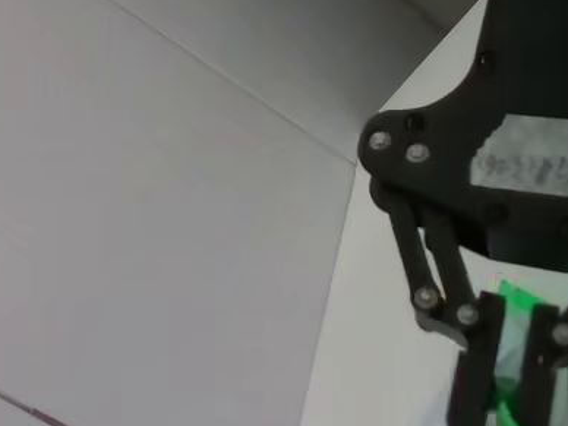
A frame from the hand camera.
Under 32 inches from the camera, the surface at (x=46, y=366)? Return a boolean.
Answer: True
What's the front-to-back distance from the surface at (x=24, y=355) to the surface at (x=237, y=21), relative to the camera in inches? No need to be exact.
Answer: About 13 inches further away.
I need to know which of the surface at (x=34, y=142) and the surface at (x=483, y=355) is farther from the camera.
Answer: It's the surface at (x=34, y=142).
What depth would a depth sensor at the camera report for the surface at (x=193, y=375) in inches? No need to be exact.
Answer: It's about 23 inches away.
how about the surface at (x=412, y=132), is it farther than 20 inches from the camera
Return a boolean.
Answer: False
Please give distance of the surface at (x=483, y=355) from the surface at (x=34, y=142). Report lengths in inches. No need to be exact.
Answer: Around 18 inches, point to point.
